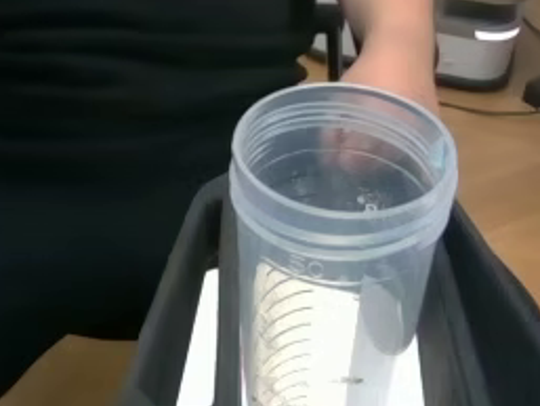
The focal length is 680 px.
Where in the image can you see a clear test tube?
[335,272]

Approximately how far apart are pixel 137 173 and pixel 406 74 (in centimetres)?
24.2

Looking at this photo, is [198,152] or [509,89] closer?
[198,152]

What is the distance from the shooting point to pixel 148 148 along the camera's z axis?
58.7 centimetres

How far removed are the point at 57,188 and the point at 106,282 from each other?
0.309ft

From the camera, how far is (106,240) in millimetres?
561

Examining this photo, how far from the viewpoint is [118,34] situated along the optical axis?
1.882ft

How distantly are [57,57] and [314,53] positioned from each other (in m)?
1.43

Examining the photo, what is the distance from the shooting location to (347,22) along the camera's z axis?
2.197 feet

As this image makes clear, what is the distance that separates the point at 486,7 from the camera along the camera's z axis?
1752 millimetres

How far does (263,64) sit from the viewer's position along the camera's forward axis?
25.81 inches

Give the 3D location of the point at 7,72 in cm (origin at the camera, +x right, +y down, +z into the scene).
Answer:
(-22.2, -11.0, 57.4)

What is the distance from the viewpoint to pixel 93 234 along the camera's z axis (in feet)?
1.84

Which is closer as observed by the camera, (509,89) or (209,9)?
(209,9)

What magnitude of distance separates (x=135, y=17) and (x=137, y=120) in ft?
0.28

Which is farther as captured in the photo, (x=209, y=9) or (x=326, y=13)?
(x=326, y=13)

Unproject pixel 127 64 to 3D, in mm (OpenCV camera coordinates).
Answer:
(-121, -117, 580)

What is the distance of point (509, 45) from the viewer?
5.776ft
